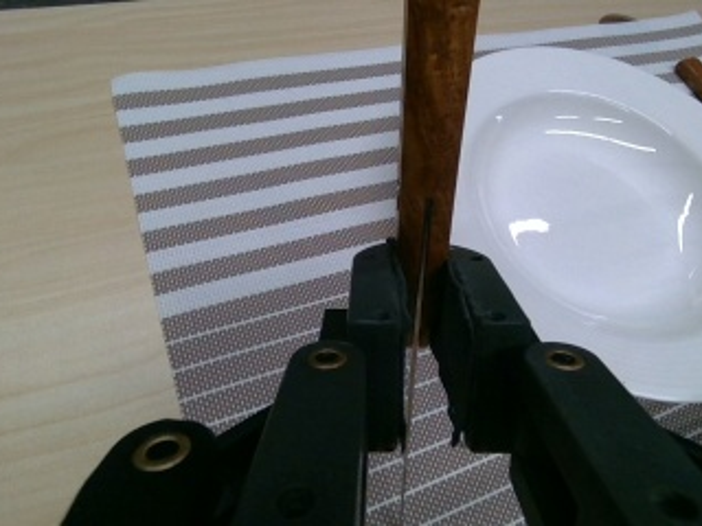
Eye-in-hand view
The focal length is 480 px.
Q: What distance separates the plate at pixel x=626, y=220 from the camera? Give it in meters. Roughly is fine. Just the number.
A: 0.26
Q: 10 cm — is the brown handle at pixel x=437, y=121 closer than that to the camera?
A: Yes.
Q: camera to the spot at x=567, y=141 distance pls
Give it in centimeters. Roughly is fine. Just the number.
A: 27
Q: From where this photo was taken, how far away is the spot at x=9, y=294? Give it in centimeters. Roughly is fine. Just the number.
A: 21
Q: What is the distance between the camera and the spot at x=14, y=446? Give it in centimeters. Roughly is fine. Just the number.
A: 18
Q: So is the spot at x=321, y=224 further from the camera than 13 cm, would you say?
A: Yes.
